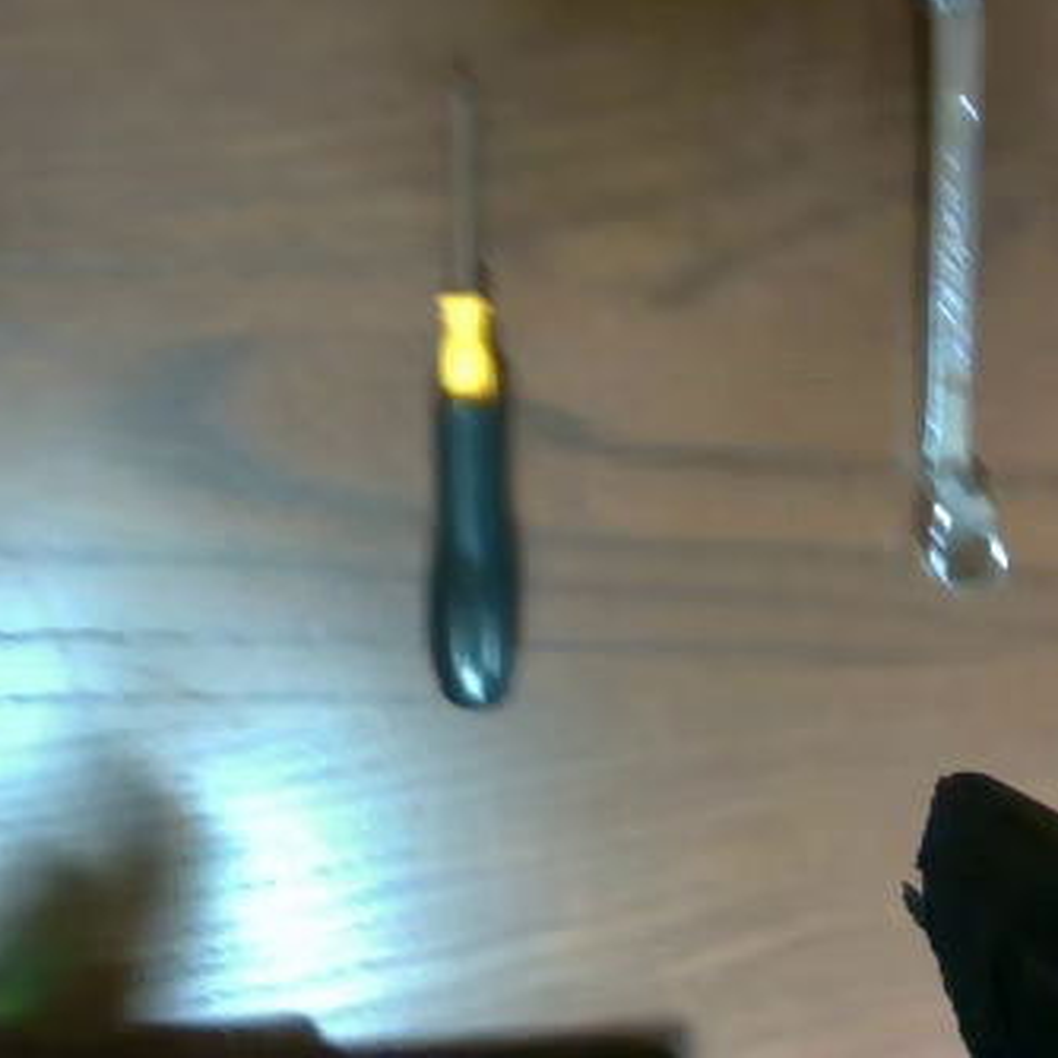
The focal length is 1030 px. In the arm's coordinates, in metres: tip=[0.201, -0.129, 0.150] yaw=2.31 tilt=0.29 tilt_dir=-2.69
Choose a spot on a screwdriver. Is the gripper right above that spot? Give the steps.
Screwdriver: at (473, 587)
Spot straight below the gripper: (366, 524)
Offset right in the picture ~ 0.025 m
Offset up in the picture ~ -0.012 m
Picture right, in the arm's axes = (cos(yaw), sin(yaw)) = (cos(2.31), sin(2.31)) = (-0.674, 0.739)
Picture up, in the arm's axes = (-sin(yaw), cos(yaw)) = (-0.739, -0.674)
Move = offset right * picture right + offset up * picture up = 0.025 * (-0.674, 0.739) + (-0.012) * (-0.739, -0.674) = (-0.008, 0.027) m
Goal = tip + move = (0.201, -0.129) + (-0.008, 0.027) = (0.193, -0.102) m
Length of the move = sqrt((-0.008)**2 + 0.027**2) = 0.028 m
Lined up (within 0.02 m)? 0.028 >= 0.02, so no
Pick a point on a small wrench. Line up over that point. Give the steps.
Small wrench: at (967, 555)
Spot straight below the gripper: (366, 524)
Offset right in the picture ~ 0.150 m
Offset up in the picture ~ -0.007 m
Picture right, in the arm's axes = (cos(yaw), sin(yaw)) = (cos(2.31), sin(2.31)) = (-0.674, 0.739)
Picture up, in the arm's axes = (-sin(yaw), cos(yaw)) = (-0.739, -0.674)
Move = offset right * picture right + offset up * picture up = 0.150 * (-0.674, 0.739) + (-0.007) * (-0.739, -0.674) = (-0.096, 0.116) m
Goal = tip + move = (0.201, -0.129) + (-0.096, 0.116) = (0.105, -0.013) m
Length of the move = sqrt((-0.096)**2 + 0.116**2) = 0.151 m
Already lined up (within 0.02 m)? 0.151 >= 0.02, so no
